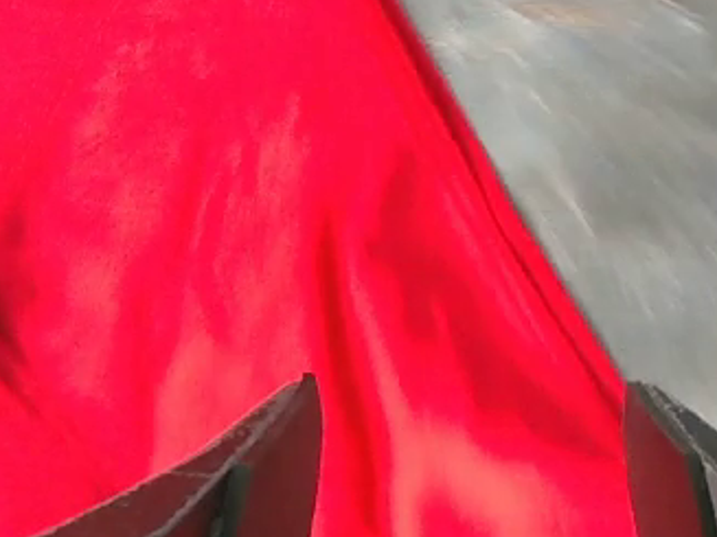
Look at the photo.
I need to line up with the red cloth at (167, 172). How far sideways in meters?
Something like 0.080 meters left.
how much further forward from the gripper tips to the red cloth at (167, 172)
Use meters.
0.088 meters forward.
